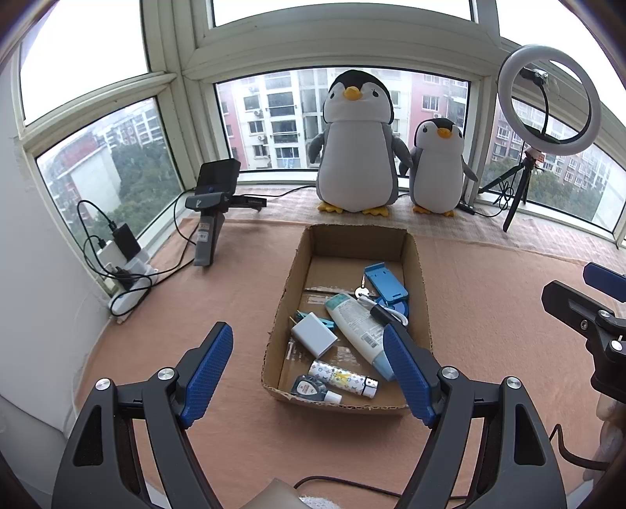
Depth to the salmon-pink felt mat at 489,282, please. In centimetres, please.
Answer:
Estimated at 34.0 cm.
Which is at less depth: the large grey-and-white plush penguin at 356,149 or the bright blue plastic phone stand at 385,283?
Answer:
It's the bright blue plastic phone stand.
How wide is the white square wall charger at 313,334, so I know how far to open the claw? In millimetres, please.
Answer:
48 mm wide.
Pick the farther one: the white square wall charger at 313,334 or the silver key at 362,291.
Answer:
It's the silver key.
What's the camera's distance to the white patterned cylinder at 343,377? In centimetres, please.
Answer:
Around 24.5 cm.
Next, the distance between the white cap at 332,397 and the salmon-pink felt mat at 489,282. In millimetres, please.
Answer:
Estimated: 340 mm.
